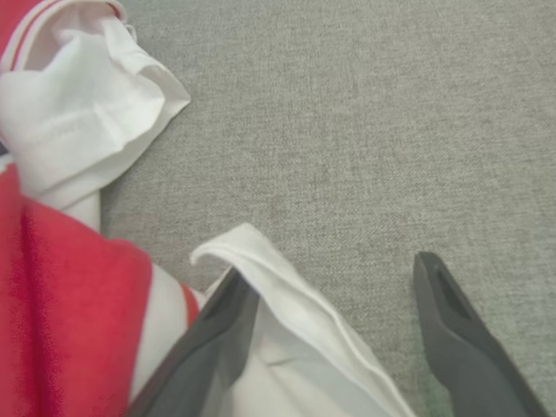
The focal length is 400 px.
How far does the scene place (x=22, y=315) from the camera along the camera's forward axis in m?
0.081

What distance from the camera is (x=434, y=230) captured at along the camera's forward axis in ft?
0.363

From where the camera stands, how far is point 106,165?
13.9 cm

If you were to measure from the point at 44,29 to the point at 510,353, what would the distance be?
0.587 feet

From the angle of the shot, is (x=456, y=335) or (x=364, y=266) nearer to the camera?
(x=456, y=335)

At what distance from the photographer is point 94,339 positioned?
82 mm

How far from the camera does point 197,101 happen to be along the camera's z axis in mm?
164

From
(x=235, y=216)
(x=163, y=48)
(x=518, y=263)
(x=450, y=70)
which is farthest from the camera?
(x=163, y=48)

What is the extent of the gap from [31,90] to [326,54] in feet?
0.352

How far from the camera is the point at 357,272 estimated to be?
108mm

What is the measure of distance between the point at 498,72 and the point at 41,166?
161 millimetres

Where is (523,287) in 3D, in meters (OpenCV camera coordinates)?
(0.065, 0.021, 0.096)

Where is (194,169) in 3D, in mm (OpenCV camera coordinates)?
(-28, -13, 142)

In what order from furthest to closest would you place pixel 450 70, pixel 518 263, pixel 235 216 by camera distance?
pixel 450 70 → pixel 235 216 → pixel 518 263

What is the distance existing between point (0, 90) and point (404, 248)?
135 mm

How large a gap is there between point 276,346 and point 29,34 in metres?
0.134

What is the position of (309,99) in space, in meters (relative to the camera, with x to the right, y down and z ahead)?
(0.012, -0.041, 0.153)

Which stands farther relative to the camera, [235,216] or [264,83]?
[264,83]

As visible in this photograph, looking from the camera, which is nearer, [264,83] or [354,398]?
[354,398]

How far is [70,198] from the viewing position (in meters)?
0.130

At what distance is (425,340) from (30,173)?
0.121 m

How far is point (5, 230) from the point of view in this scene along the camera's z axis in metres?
0.085

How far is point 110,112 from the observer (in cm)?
14.7
